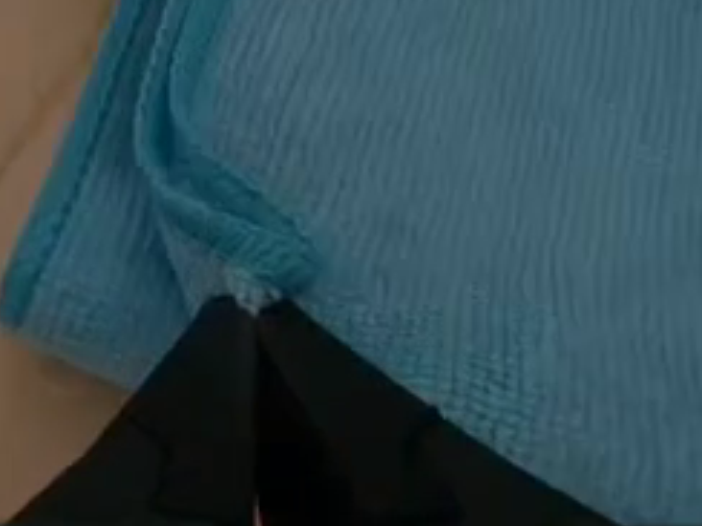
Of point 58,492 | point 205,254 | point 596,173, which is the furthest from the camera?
point 596,173

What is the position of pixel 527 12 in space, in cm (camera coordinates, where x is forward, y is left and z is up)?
(15.0, -2.7, 3.9)

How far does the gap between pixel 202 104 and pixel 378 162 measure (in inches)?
1.06

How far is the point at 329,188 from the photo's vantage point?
0.14 m

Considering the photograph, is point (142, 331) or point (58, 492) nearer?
point (58, 492)

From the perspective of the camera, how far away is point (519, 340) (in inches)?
5.50

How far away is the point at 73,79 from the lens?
136 mm

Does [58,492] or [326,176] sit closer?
[58,492]

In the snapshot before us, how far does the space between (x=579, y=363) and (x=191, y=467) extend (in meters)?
0.09

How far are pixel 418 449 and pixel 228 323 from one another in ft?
0.10

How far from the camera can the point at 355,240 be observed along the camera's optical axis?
136 mm

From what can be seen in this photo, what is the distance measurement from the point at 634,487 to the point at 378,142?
59 millimetres

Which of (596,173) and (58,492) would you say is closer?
(58,492)

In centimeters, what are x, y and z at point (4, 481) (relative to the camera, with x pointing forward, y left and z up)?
(12.5, 4.8, -3.0)

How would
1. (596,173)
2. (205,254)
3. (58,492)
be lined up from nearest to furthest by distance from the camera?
(58,492)
(205,254)
(596,173)

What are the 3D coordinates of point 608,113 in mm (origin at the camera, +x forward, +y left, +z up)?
(150, -38, 23)

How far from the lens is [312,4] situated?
0.462ft

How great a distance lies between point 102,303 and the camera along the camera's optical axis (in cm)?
12.6

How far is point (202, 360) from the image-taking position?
8.5cm

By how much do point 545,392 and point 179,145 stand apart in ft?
0.20

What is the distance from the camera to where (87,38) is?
5.43 inches

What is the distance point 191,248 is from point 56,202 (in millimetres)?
21

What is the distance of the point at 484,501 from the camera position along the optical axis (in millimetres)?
65
